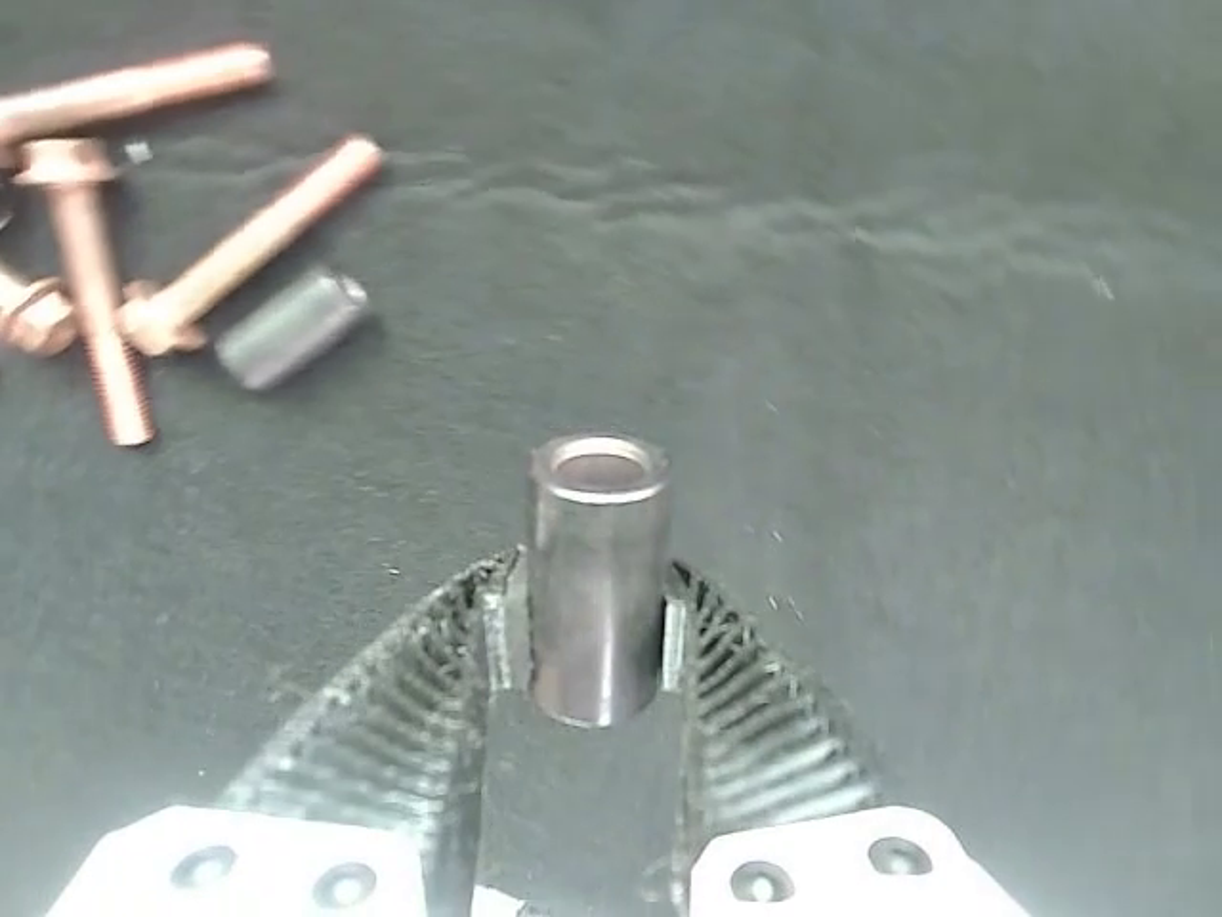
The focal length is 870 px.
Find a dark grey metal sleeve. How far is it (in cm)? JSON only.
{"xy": [600, 574], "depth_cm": 11.1}
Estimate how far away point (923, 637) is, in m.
0.255
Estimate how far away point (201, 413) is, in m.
0.236
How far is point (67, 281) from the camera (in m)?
0.219
